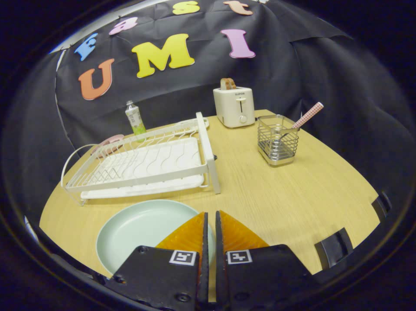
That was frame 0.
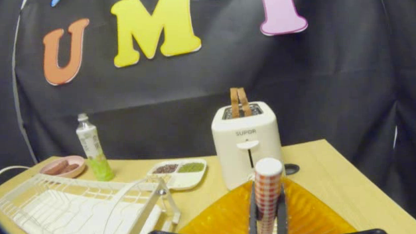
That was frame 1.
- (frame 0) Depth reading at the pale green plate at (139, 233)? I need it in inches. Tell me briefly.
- That's 6.7 inches.
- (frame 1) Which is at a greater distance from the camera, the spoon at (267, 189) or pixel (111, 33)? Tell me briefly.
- Pixel (111, 33) is farther.
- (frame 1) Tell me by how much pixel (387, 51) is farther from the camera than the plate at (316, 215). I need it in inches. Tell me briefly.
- 18.1 inches farther.
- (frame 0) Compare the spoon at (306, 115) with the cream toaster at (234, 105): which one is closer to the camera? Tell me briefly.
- The spoon.
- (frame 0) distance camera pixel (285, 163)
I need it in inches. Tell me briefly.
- I'd estimate 11.6 inches.
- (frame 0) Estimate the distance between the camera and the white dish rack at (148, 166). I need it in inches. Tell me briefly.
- The depth is 14.3 inches.
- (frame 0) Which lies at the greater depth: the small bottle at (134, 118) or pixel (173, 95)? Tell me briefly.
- Pixel (173, 95) is further away.
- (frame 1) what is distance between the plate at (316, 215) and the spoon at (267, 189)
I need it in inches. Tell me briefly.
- approx 1.2 inches
